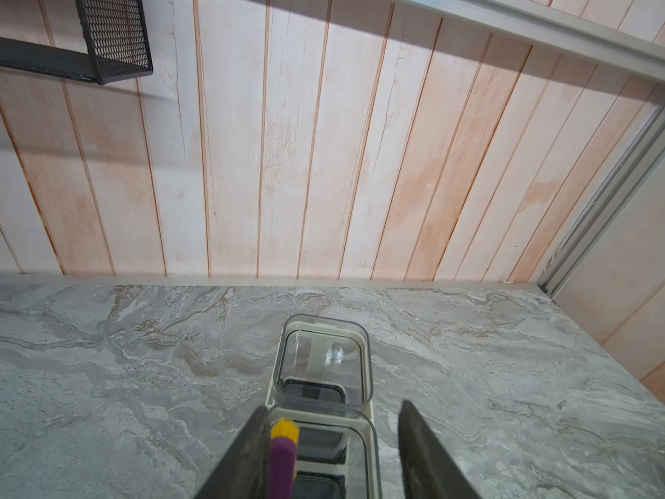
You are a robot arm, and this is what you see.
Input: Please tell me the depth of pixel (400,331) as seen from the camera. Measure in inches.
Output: It's about 16.1 inches away.
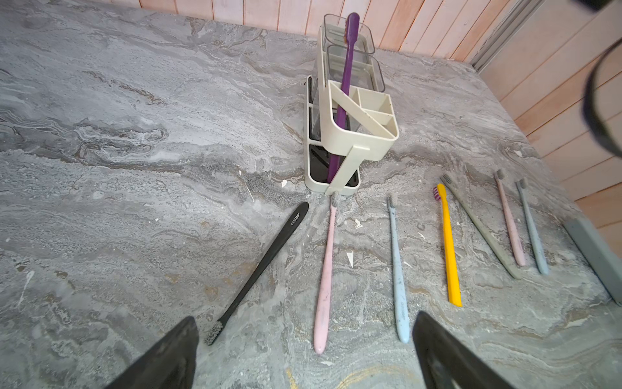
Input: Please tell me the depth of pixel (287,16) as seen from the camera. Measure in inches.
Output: It's about 19.5 inches away.
